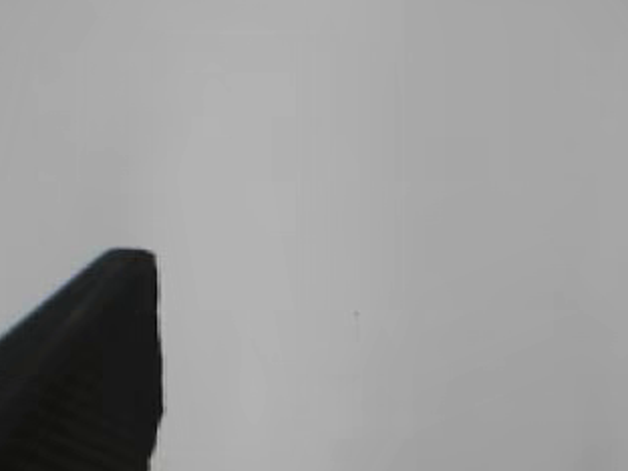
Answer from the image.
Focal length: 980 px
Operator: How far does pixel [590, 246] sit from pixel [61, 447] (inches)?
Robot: 12.8
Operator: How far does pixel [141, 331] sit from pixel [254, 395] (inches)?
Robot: 10.1
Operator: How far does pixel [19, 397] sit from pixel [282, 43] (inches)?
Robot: 14.5
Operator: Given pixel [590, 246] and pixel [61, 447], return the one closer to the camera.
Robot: pixel [61, 447]
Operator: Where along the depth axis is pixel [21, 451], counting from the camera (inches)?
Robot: 3.5
